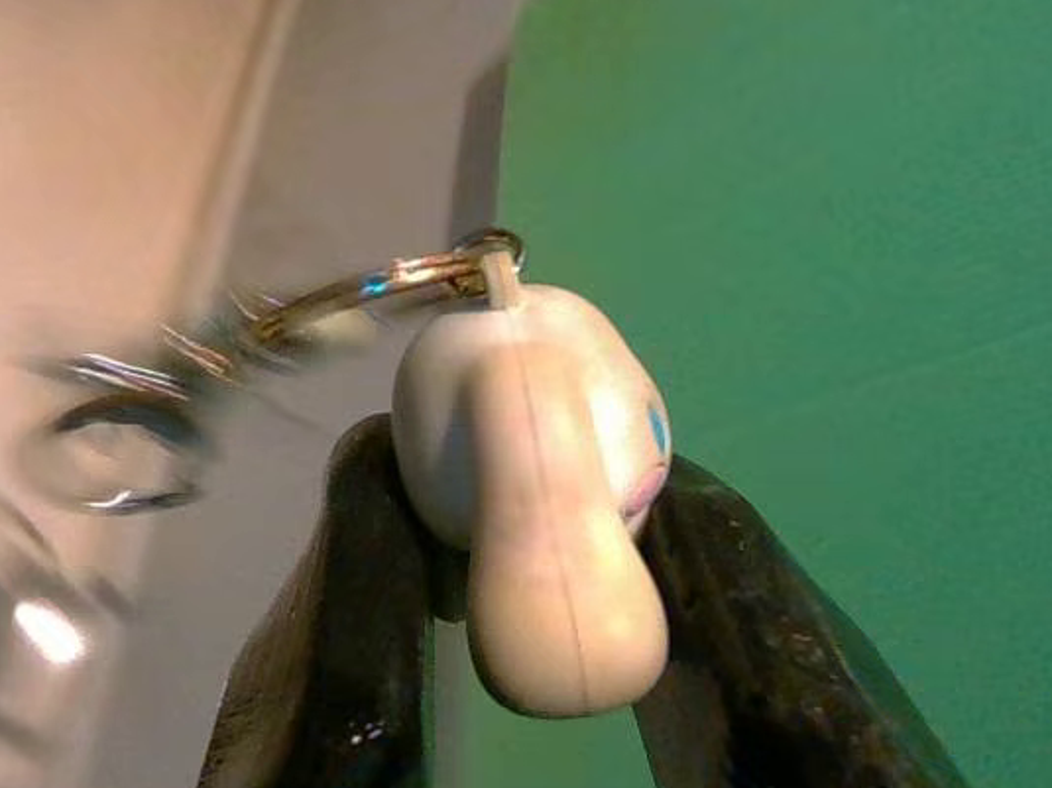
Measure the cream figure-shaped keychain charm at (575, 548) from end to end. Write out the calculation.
Physical size: about 3.6 cm
Edges: (481, 311), (635, 700)
Size in the image = sqrt((635 - 481)^2 + (700 - 311)^2) = 418 px
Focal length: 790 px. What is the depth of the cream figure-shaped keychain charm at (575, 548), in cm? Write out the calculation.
Distance = focal length * physical size / size in the image = 790 * 3.6 / 418 = 6.8 cm
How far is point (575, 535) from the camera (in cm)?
6.4
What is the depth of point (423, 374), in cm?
7.5
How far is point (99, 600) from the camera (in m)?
0.745
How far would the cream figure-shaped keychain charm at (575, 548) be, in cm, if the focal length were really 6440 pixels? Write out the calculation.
Distance = focal length * physical size / size in the image = 6440 * 3.6 / 418 = 55.5 cm
